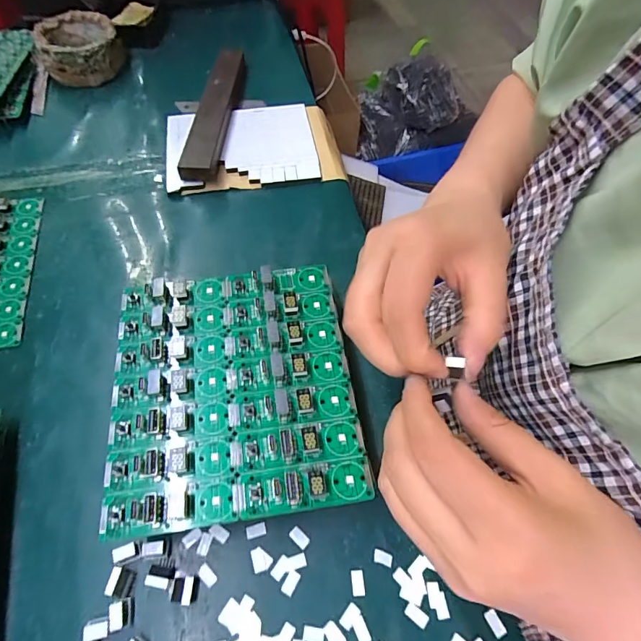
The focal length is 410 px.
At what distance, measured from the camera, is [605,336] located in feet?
0.542

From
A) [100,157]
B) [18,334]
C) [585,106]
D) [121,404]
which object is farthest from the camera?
[100,157]

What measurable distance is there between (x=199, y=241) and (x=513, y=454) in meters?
0.282

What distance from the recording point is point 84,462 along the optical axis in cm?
25.3

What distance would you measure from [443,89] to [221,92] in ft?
2.871

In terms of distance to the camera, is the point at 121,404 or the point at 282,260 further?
the point at 282,260

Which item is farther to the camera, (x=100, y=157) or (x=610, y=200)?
(x=100, y=157)

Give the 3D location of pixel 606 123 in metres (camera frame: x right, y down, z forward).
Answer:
(0.130, -0.090, 0.189)

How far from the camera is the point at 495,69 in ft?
5.637

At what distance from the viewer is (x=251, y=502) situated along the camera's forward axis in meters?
0.209

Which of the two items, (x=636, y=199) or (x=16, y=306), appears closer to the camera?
(x=636, y=199)

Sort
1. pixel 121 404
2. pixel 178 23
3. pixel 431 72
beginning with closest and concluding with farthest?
pixel 121 404 → pixel 178 23 → pixel 431 72

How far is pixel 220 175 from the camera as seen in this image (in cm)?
37.9

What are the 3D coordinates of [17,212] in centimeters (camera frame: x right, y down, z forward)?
(-26.4, -9.5, 34.5)

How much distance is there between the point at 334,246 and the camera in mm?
349

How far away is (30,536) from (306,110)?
0.421 m

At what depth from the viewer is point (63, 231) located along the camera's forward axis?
0.342 metres

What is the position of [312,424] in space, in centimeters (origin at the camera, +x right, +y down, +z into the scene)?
(-0.5, 5.8, 22.9)

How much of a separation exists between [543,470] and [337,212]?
26.7cm

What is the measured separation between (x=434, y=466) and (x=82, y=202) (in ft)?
1.199

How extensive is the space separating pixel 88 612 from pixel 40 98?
478 mm

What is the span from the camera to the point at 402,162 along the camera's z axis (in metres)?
1.113

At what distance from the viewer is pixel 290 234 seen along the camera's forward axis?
0.351 m
